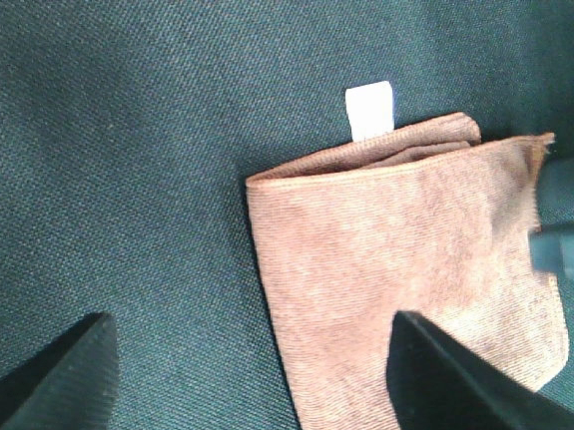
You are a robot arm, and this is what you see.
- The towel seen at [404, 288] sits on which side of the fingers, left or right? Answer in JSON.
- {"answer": "right"}
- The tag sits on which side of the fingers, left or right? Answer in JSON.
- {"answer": "right"}
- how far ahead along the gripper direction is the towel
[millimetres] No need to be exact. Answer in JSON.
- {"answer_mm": 123}
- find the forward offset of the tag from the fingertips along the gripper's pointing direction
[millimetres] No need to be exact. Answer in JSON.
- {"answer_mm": 163}
